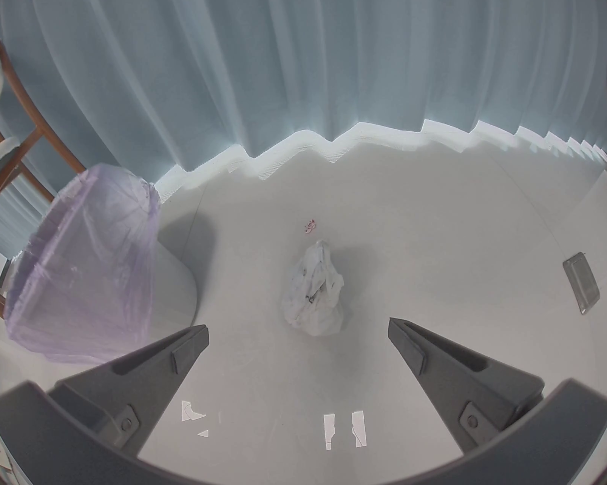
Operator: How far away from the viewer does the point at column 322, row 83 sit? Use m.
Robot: 0.349 m.
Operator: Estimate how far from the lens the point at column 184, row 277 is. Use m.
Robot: 0.296 m.
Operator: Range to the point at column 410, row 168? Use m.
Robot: 0.401 m.
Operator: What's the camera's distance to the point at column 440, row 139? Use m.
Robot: 0.456 m.
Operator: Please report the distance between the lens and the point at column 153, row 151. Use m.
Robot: 0.457 m.
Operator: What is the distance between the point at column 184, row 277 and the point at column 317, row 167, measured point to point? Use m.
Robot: 0.371 m.
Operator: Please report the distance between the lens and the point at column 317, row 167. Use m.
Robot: 0.450 m.
